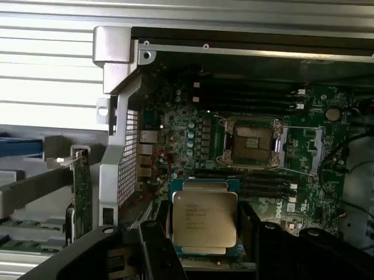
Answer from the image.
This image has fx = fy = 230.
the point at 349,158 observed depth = 36 cm
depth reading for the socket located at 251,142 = 35 cm
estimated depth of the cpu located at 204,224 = 13 cm
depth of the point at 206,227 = 13 cm
